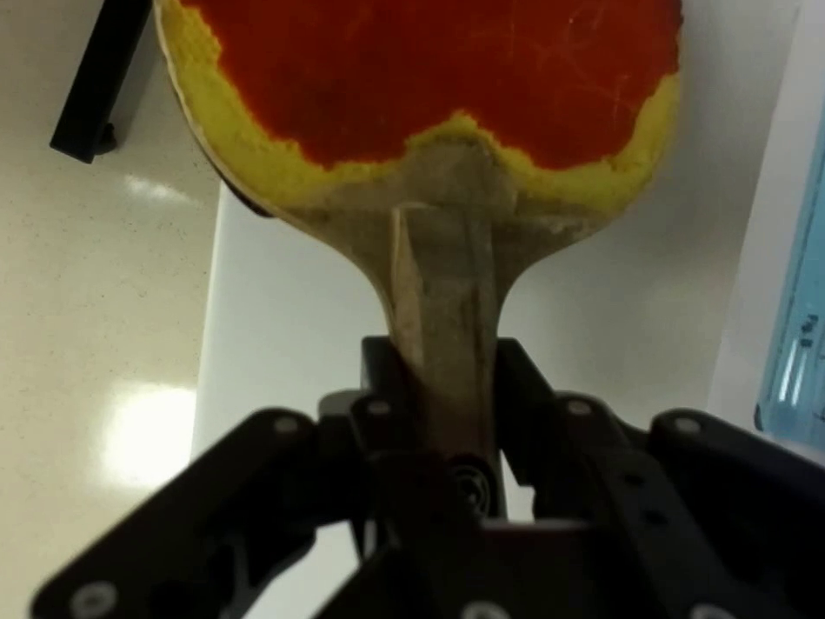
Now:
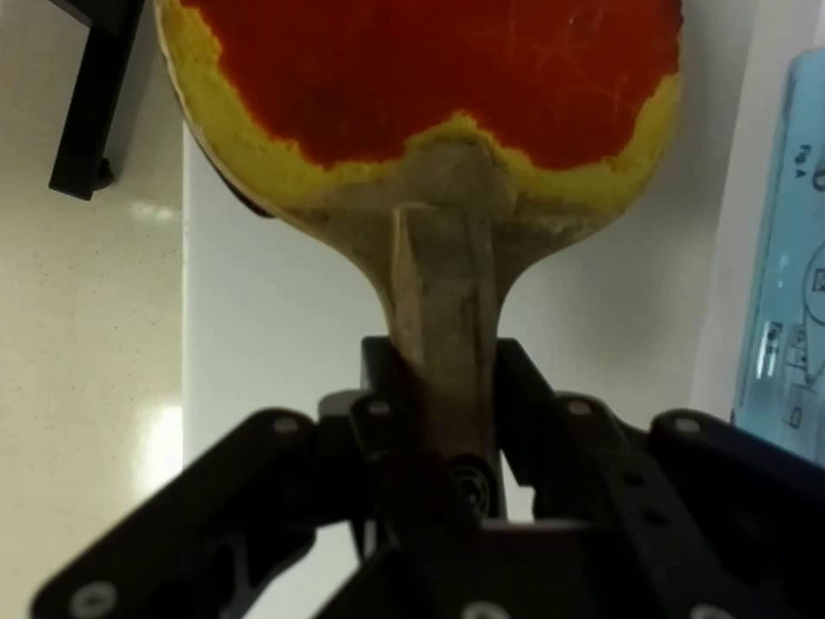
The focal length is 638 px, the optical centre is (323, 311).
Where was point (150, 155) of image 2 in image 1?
[156, 125]
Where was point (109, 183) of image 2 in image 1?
[111, 149]
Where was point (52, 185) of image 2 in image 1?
[53, 144]
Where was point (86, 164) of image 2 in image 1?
[90, 128]
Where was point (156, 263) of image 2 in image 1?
[150, 235]
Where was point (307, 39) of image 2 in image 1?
moved
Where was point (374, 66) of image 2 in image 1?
moved
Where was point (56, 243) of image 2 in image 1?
[49, 204]
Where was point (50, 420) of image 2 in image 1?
[25, 383]
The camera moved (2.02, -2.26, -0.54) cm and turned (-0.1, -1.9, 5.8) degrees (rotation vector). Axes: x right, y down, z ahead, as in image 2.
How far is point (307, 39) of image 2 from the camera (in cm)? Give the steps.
Same point in image 1: it moved, so can't triangulate
Depth by eye: about 14.6 cm
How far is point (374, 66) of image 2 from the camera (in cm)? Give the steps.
Same point in image 1: it moved, so can't triangulate
Depth by eye: about 15.0 cm
